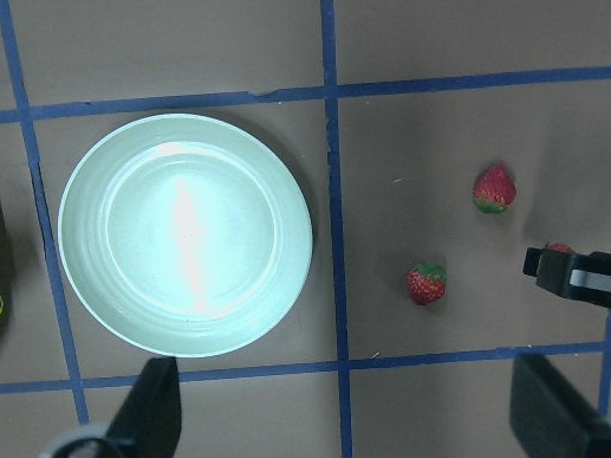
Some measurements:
Which way should the end effector shift to line up with the small red strawberry at [426, 281], left or right?
right
Does the plate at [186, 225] appear on the left or right relative to the tool tip?
left
Distance from the jaw tips to the small red strawberry at [426, 281] along the approach axis?
28.3 centimeters
For this image, determine the depth of the plate.
44.8 centimeters
